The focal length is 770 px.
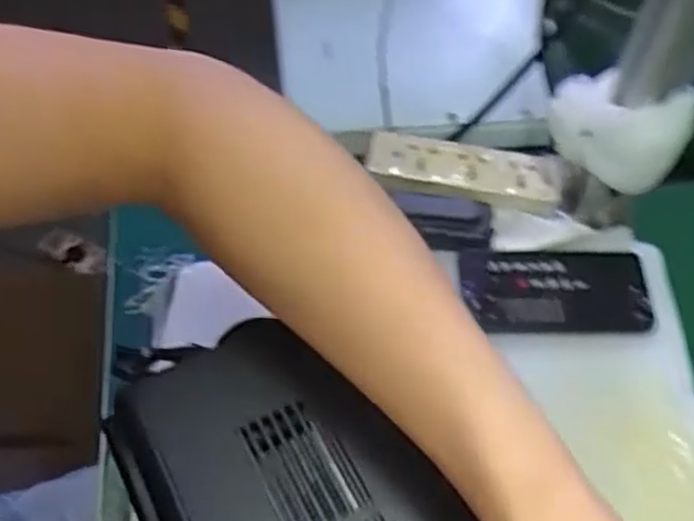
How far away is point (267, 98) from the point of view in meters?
0.355

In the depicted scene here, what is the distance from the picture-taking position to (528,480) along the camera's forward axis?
0.879 feet

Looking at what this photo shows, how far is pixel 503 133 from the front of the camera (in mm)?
732

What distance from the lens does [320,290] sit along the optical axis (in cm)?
32.5

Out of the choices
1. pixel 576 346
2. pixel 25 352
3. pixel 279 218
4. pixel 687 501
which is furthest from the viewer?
pixel 25 352

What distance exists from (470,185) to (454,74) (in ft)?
0.809

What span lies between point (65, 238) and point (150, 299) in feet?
3.459

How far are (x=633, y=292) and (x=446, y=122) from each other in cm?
23.1

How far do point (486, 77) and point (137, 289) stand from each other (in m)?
0.461

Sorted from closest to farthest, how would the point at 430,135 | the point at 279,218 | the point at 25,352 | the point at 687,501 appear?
the point at 279,218, the point at 687,501, the point at 430,135, the point at 25,352

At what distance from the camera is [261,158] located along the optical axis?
1.128 feet

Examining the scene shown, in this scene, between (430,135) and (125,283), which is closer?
(125,283)

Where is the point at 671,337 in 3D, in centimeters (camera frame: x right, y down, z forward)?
(26.4, 6.3, 61.8)

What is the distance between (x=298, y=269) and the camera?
334 millimetres

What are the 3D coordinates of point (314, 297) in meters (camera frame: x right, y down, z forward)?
(-0.014, 0.016, 0.327)

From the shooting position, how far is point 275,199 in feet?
1.120

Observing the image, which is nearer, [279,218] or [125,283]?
[279,218]

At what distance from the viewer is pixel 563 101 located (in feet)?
1.944

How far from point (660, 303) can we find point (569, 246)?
8.7 cm

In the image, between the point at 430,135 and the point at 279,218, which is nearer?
the point at 279,218

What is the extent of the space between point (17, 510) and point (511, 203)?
0.495m

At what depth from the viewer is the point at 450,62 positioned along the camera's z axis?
0.869 meters

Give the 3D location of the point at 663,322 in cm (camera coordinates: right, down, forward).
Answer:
(25.9, 5.1, 62.3)
